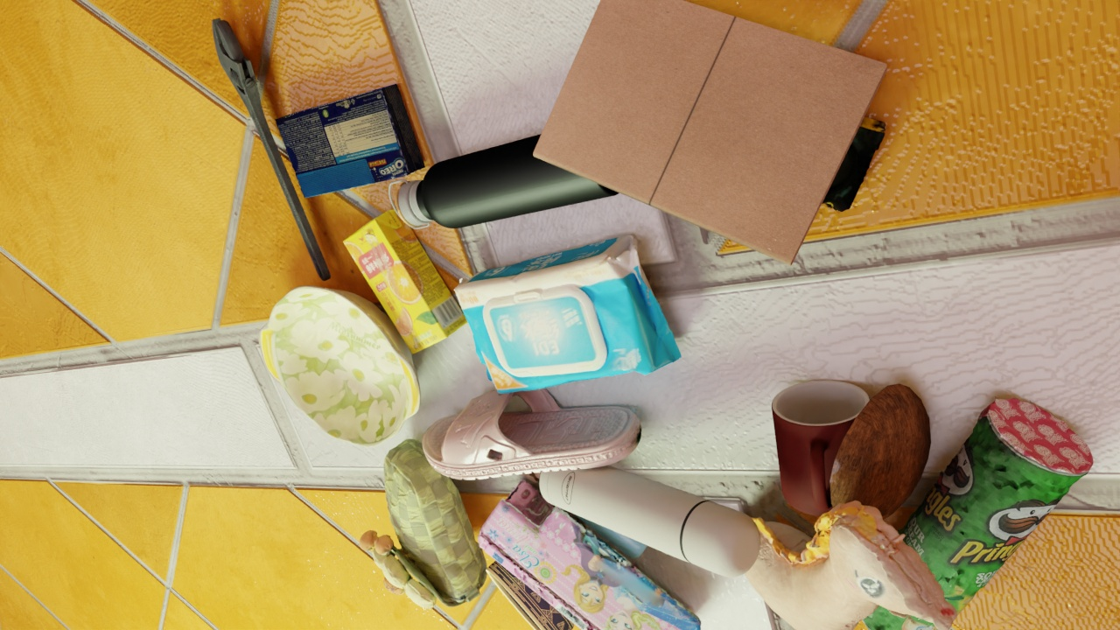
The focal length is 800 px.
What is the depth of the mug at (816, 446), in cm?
62.1
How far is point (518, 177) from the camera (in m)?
0.658
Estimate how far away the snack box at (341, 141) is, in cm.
76.9
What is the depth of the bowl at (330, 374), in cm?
87.1
